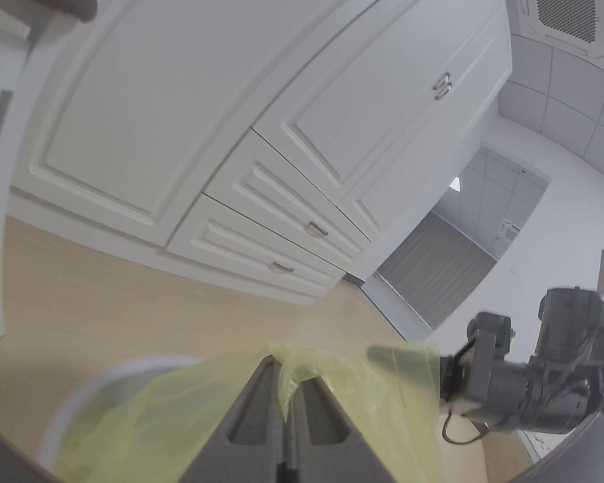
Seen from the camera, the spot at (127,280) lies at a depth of 0.442 m.
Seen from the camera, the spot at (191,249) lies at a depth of 0.558 m.
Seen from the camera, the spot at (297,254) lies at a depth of 0.801 m.
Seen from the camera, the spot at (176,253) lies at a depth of 0.542 m.
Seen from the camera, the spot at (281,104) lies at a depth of 0.451 m.
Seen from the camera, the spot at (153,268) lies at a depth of 0.538 m.
